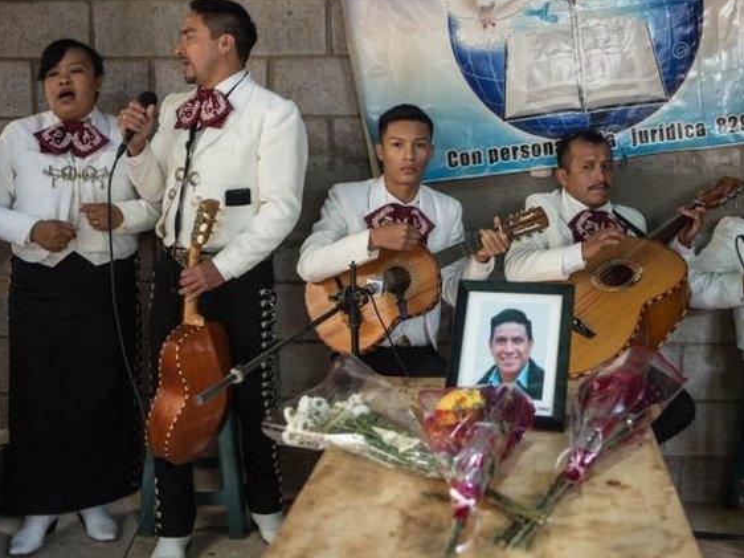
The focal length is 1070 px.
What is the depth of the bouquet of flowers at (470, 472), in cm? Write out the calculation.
Opposite edges: (534, 406), (444, 554)
Actual size: about 33.7 cm
Size in pixels = sqrt((534 - 444)^2 + (554 - 406)^2) = 173 px
Distance from the camera = focal length * actual size / size in pixels = 1070 * 33.7 / 173 = 208.4 cm
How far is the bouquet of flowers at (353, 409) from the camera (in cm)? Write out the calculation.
Opposite edges: (264, 424), (440, 462)
Actual size: about 37.6 cm
Size in pixels = sqrt((440 - 264)^2 + (462 - 424)^2) = 180 px
Distance from the camera = focal length * actual size / size in pixels = 1070 * 37.6 / 180 = 223.5 cm
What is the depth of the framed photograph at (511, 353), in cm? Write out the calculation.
Opposite edges: (536, 283), (536, 427)
Actual size: about 33.4 cm
Size in pixels = 427 - 283 = 144 px
Distance from the camera = focal length * actual size / size in pixels = 1070 * 33.4 / 144 = 248.2 cm
